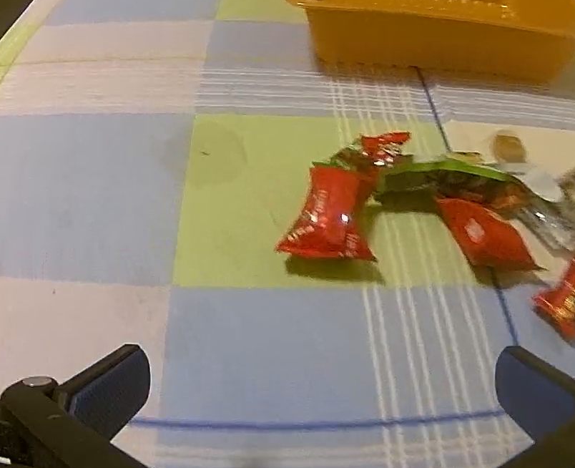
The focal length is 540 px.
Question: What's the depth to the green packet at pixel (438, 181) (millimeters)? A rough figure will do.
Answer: 297 mm

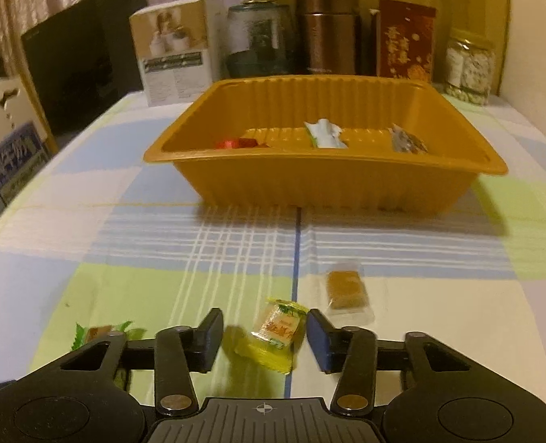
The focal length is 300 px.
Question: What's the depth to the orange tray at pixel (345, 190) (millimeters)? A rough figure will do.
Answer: 218 mm

